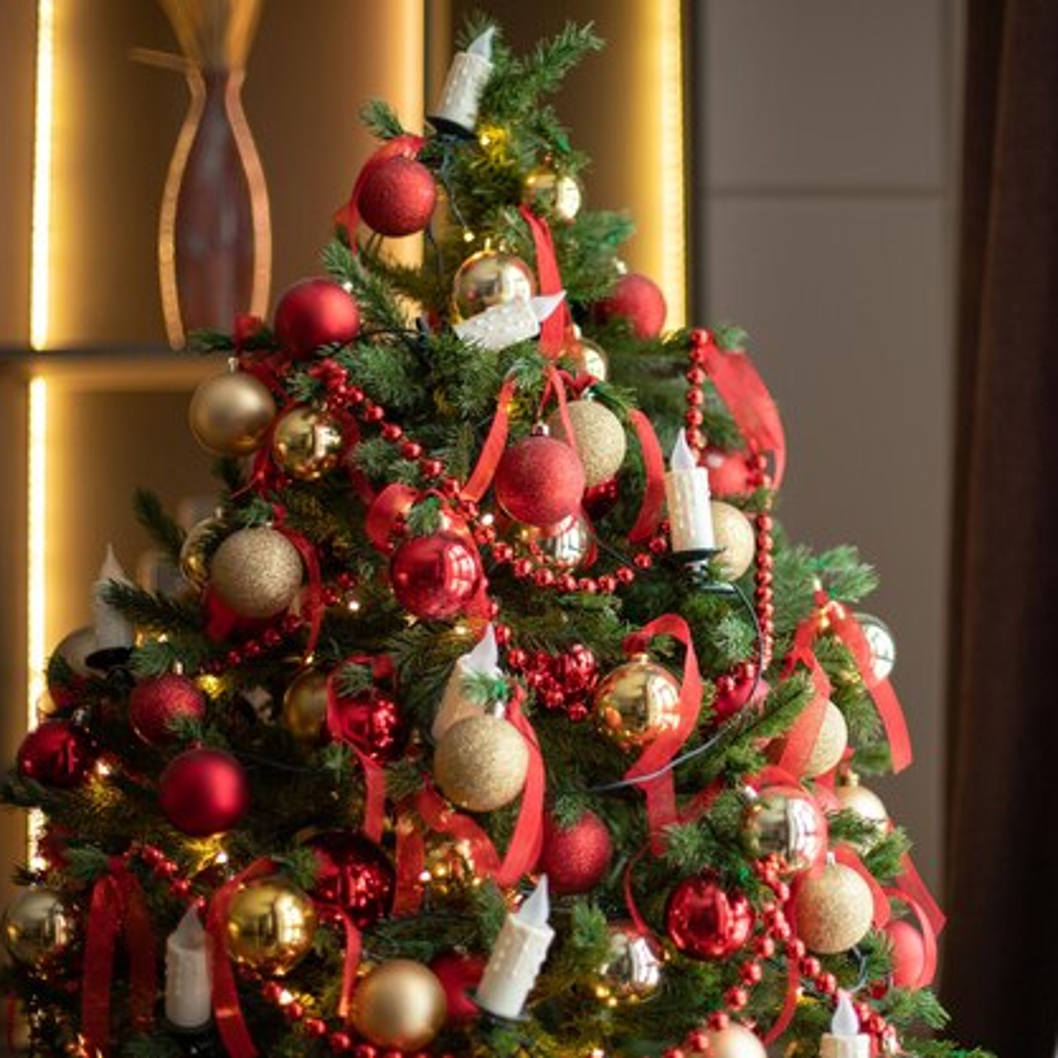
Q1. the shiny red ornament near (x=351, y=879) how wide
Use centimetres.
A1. 7

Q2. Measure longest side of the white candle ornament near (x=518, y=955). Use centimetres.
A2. 9

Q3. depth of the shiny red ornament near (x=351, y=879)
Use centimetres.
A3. 146

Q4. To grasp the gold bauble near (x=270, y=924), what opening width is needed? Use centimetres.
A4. 6

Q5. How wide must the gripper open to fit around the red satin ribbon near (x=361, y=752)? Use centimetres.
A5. 2

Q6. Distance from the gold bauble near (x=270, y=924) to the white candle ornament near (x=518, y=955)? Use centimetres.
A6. 17

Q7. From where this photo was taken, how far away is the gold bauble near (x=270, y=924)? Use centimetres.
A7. 140

